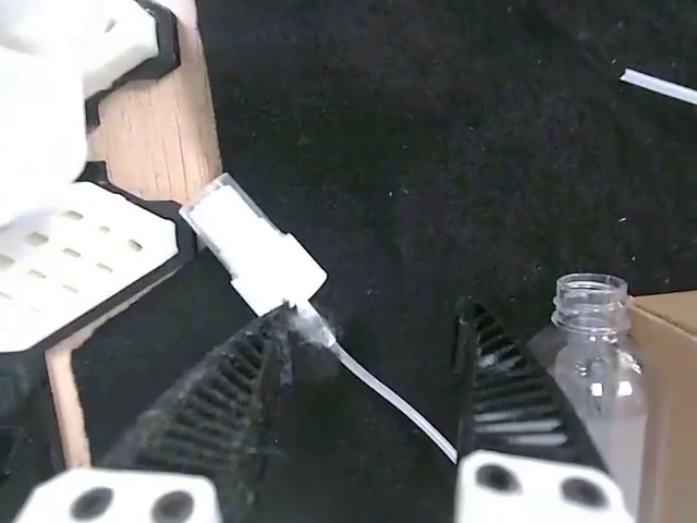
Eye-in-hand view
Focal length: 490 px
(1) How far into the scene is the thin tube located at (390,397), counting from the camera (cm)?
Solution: approximately 17 centimetres
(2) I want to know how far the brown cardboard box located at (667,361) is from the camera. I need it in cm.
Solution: approximately 14 centimetres
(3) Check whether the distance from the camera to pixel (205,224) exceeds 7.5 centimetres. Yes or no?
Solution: yes
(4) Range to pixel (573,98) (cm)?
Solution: approximately 16 centimetres
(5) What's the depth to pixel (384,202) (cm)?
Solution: approximately 16 centimetres
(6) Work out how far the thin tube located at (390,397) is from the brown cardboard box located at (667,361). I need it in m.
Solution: approximately 0.08 metres
